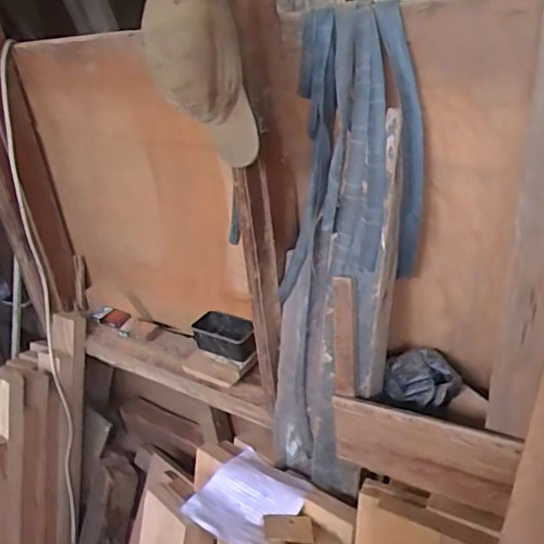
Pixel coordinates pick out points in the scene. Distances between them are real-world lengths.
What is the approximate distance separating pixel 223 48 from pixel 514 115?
14.72 inches

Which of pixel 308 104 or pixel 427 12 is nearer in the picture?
pixel 427 12

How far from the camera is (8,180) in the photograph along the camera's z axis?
3.729ft

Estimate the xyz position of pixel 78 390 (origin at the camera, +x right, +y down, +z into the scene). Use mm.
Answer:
(-479, 292, 1288)

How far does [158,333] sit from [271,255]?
1.569ft

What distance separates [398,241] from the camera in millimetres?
777

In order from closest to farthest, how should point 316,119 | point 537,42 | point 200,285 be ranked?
point 537,42 < point 316,119 < point 200,285

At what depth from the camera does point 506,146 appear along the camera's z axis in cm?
68.1

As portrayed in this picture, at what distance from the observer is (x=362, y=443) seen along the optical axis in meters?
0.827

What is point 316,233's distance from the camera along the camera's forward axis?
0.830 meters

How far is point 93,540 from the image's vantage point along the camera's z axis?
4.304 feet

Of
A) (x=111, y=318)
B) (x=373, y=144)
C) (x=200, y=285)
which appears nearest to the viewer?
(x=373, y=144)

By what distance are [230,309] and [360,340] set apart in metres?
0.391

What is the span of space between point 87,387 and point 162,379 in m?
0.345

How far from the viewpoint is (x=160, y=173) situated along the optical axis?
1.061 m

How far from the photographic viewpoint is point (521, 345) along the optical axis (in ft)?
2.145

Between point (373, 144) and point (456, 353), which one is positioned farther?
point (456, 353)

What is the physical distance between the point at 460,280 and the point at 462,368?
0.507ft

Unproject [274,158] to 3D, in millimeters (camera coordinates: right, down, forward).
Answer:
(3, -177, 812)

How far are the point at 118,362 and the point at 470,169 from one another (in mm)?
901

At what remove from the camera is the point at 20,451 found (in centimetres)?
116.1

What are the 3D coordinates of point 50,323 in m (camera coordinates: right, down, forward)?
(-0.541, 0.126, 1.271)

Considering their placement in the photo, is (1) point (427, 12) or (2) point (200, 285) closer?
(1) point (427, 12)
